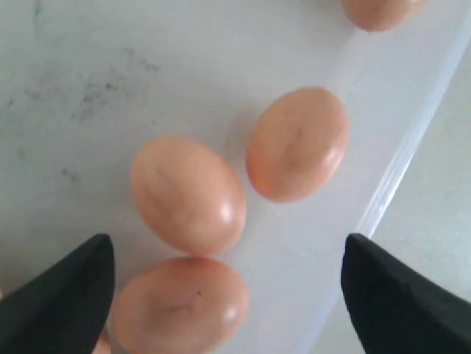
**Question:** Measured only along the gripper's pointing direction, how far away from the fingertips is the smooth orange-brown oval eggs? I need it in cm. Leave out the unit.
**Answer:** 2.5

**Question:** Horizontally speaking, is the smooth orange-brown oval eggs right of the tool tip? Return a boolean.
**Answer:** False

